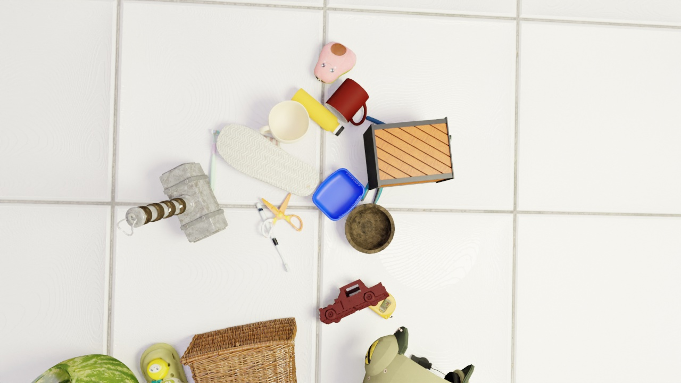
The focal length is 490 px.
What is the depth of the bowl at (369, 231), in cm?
119.5
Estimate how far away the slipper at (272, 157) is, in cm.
118.1
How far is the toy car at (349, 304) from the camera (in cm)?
117.6
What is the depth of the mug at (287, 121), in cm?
116.0
